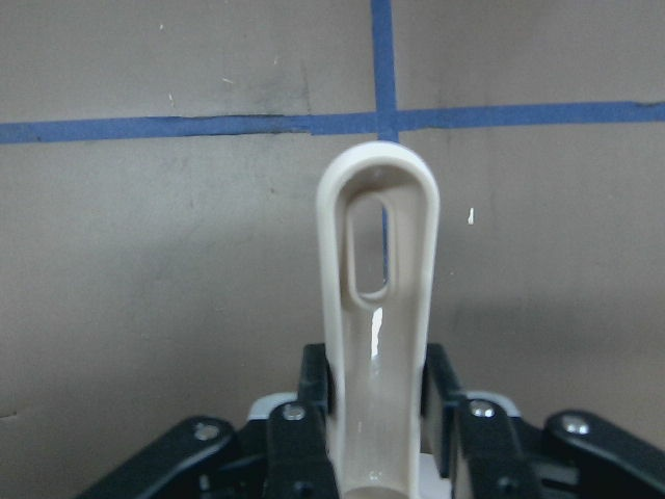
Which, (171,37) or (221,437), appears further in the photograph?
(171,37)

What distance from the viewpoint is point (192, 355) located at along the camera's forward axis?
241 millimetres

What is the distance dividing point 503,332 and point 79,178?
223mm

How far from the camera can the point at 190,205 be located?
0.238 m

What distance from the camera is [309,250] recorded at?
0.240 meters

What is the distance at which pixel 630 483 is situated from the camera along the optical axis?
0.088m

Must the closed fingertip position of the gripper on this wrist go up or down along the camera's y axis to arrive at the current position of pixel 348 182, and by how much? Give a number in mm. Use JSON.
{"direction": "up", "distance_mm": 56}

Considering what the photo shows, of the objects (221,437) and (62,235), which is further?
(62,235)

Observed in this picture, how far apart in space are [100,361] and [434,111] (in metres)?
0.206

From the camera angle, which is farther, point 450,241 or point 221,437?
point 450,241

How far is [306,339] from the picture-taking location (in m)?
0.242

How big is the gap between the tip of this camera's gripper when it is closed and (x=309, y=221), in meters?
0.099

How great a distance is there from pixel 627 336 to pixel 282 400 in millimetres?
200

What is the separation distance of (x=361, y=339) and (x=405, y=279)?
0.087ft

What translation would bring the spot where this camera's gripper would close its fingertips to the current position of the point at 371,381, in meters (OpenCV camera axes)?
(-0.001, 0.005, 0.000)

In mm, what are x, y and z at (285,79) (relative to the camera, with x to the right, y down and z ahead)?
(-27, -82, 236)

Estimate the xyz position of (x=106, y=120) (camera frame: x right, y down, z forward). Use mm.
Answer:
(-114, -62, 236)

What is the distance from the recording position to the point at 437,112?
0.237 meters

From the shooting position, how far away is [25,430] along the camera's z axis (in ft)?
0.795

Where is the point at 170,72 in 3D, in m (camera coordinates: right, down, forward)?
(-0.083, -0.086, 0.236)

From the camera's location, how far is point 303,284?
0.789 feet

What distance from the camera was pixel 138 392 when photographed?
0.242m

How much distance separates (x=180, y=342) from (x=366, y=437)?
0.385 feet

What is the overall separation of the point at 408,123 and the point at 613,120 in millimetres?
101

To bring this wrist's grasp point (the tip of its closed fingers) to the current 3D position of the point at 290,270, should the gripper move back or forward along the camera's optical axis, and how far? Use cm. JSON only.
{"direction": "forward", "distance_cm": 8.1}
